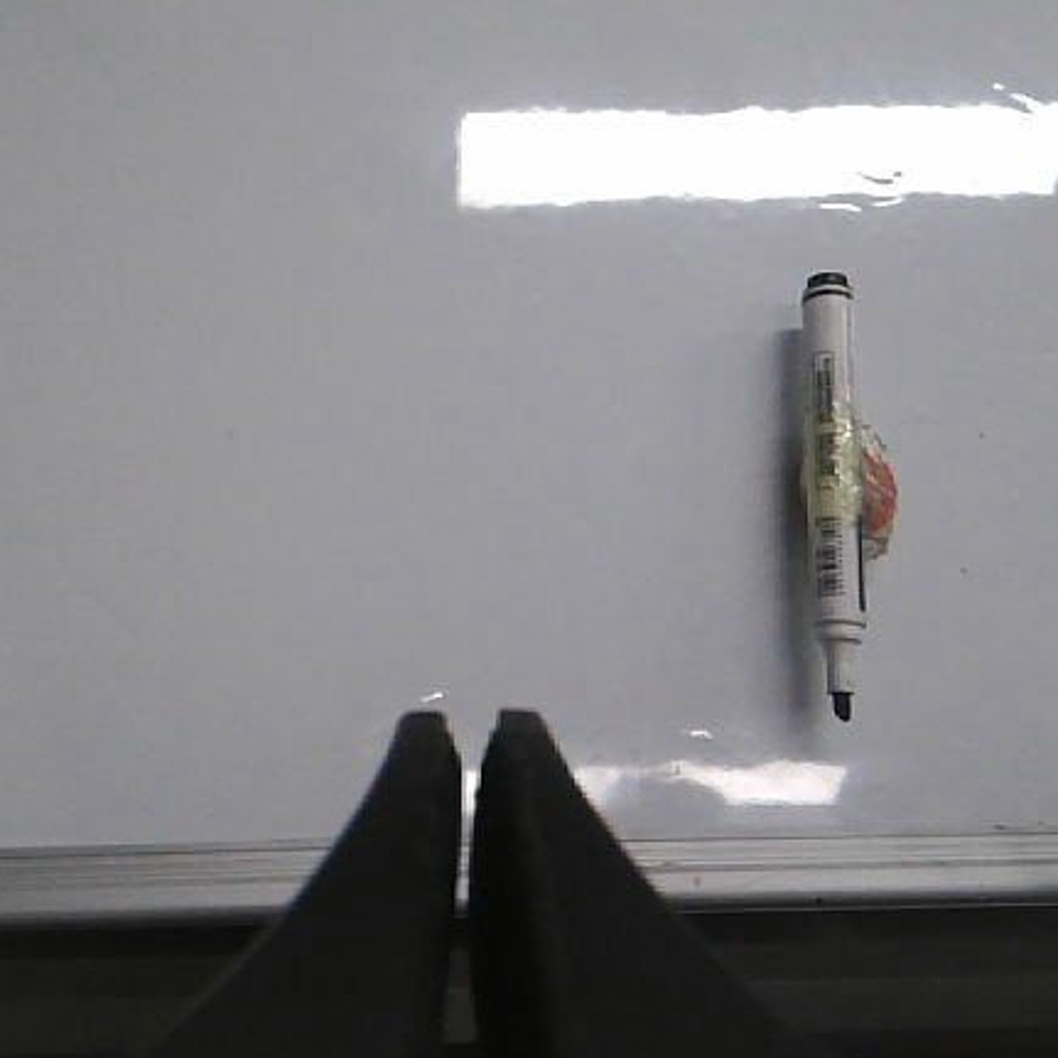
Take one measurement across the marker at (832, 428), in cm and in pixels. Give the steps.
Real size ≈ 13.4 cm
Endpoints: (829, 273), (838, 715)
Apparent size = sqrt((838 - 829)^2 + (715 - 273)^2) = 442 px
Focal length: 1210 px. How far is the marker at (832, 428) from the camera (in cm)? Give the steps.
Depth = focal length * real size / apparent size = 1210 * 13.4 / 442 = 36.7 cm
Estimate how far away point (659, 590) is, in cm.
36.2
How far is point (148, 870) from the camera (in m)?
0.325
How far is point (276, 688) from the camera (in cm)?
34.4
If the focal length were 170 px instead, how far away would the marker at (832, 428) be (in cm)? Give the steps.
Depth = focal length * real size / apparent size = 170 * 13.4 / 442 = 5.2 cm
